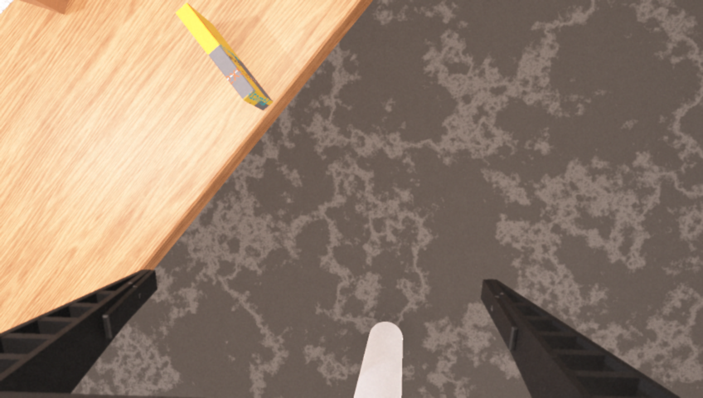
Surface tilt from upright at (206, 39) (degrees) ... 90 deg
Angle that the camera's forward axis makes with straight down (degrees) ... 8 deg
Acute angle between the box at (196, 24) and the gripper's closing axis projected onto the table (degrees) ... 50 deg
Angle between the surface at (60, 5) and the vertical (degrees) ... 0 deg
